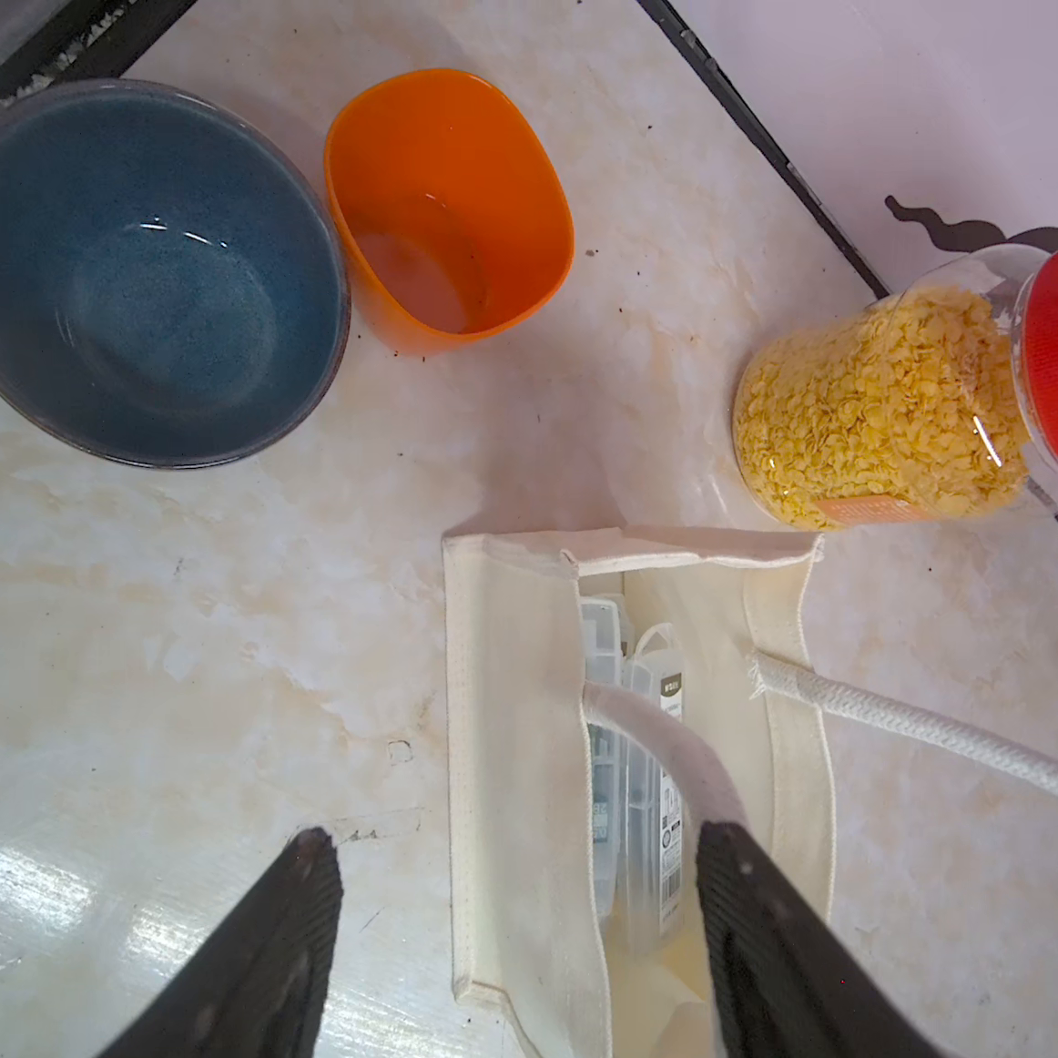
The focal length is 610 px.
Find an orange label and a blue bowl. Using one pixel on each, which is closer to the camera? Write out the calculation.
Orange label: at (853, 510), depth ≈ 38.8 cm
Blue bowl: at (137, 244), depth ≈ 28.3 cm
Compare the depths: 28.3 < 38.8
Closer: blue bowl
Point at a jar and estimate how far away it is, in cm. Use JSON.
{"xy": [1011, 384], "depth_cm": 29.3}
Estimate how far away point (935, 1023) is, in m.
0.476
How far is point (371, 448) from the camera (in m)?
0.331
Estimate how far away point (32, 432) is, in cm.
27.2
